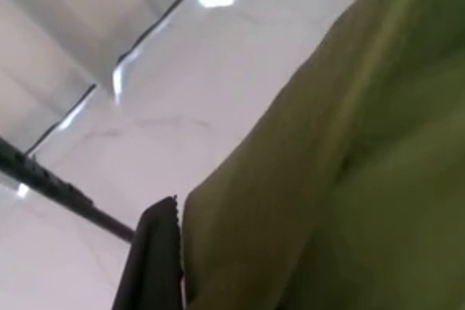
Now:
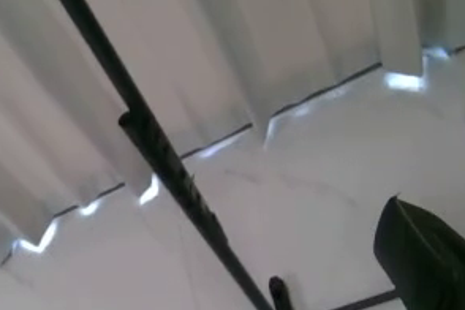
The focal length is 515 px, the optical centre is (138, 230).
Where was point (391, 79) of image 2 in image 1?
[204, 0]
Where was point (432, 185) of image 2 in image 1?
[267, 86]
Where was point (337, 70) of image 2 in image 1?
[154, 7]
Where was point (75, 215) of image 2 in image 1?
out of view
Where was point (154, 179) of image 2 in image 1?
hidden
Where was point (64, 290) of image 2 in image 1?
out of view
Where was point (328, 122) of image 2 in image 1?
[163, 58]
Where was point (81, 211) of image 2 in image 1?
out of view
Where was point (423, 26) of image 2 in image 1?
out of view
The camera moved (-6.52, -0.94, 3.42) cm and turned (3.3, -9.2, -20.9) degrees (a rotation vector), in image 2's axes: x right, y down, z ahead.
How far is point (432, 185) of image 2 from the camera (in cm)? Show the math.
Same point in image 1: (267, 86)
Lens distortion: small
With the camera's turn undone = (267, 86) rotated by (-3.3, 9.2, 20.9) degrees = (396, 182)
Disparity in x = 396 - 432 = -36 px
Pixels from centre = 396 - 138 = 258 px
Depth = (focal length * move right - pixels from centre * move ahead) / disparity = (515 * (-6.52) - 258 * 3.42) / (-36) = (-3357.8 - 882.36) / (-36) = -4240.16 / (-36) = 117.8 cm
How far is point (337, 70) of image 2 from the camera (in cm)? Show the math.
Same point in image 1: (154, 7)
Lens distortion: small
With the camera's turn undone = (154, 7) rotated by (-3.3, 9.2, 20.9) degrees = (309, 70)
Disparity in x = 309 - 337 = -28 px
Pixels from centre = 309 - 138 = 171 px
Depth = (focal length * move right - pixels from centre * move ahead) / disparity = (515 * (-6.52) - 171 * 3.42) / (-28) = (-3357.8 - 584.82) / (-28) = -3942.62 / (-28) = 140.8 cm
